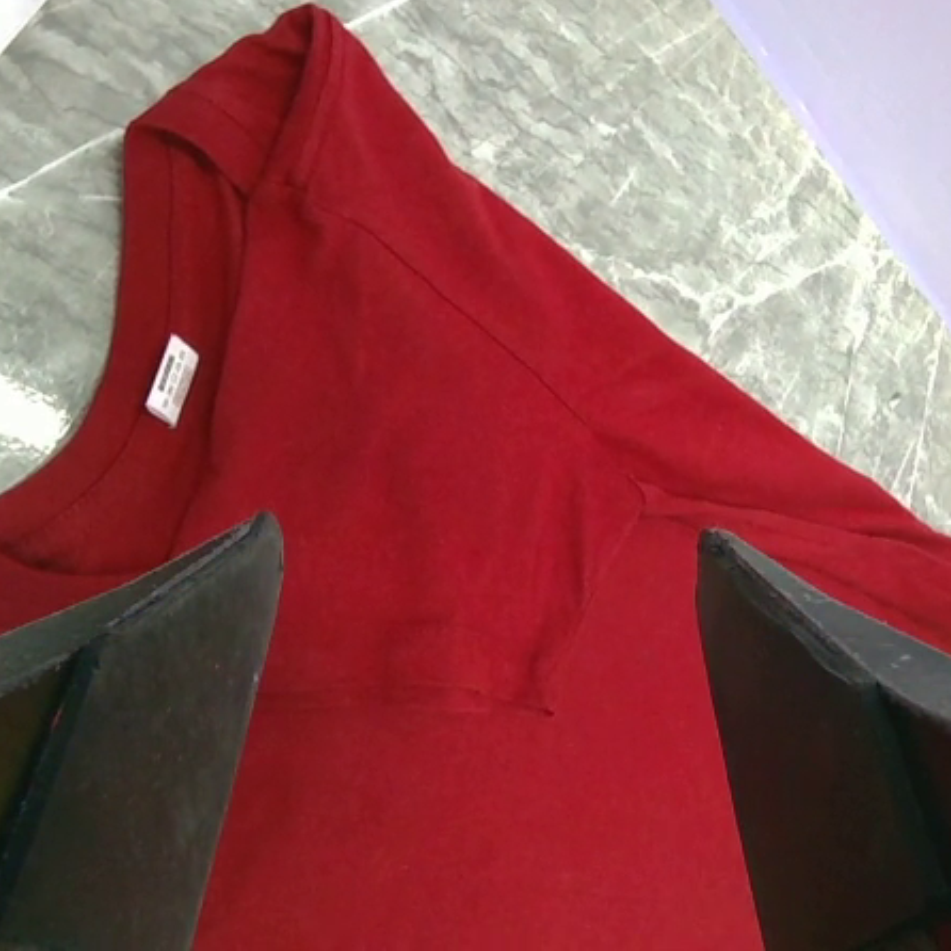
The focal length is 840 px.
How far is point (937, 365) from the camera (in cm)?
61.5
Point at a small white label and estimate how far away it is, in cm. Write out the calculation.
Pixel: (169, 391)
Opposite edges: (159, 417), (186, 345)
Span in pixels = √((186 - 159)² + (417 - 345)²) = 77 px
Real span ≈ 2.6 cm
Depth = focal length · real span / span in pixels = 840 · 2.6 / 77 = 28.4 cm
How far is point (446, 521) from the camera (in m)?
0.348
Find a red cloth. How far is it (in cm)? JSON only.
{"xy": [487, 455], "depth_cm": 36.1}
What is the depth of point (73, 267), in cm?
27.0
